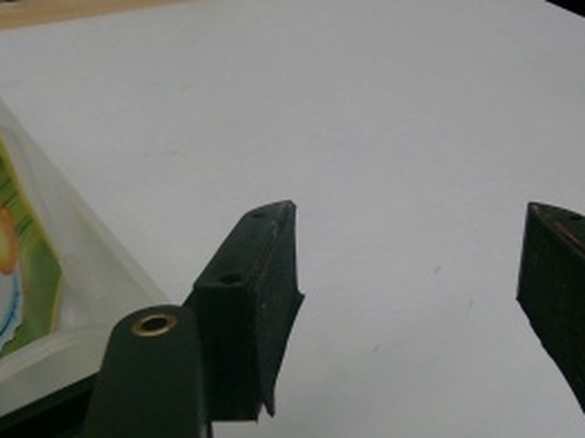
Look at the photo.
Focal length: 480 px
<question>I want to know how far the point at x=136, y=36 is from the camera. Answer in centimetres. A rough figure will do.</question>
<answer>36 cm.</answer>
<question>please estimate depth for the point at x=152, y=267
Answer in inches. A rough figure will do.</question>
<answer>9 in.</answer>
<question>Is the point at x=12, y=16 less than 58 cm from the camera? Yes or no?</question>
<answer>Yes.</answer>
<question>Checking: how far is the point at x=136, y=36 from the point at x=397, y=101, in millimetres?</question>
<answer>193 mm.</answer>
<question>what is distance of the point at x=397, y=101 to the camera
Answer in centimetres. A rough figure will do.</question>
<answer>32 cm.</answer>
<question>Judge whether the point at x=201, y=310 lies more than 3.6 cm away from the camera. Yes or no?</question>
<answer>Yes.</answer>
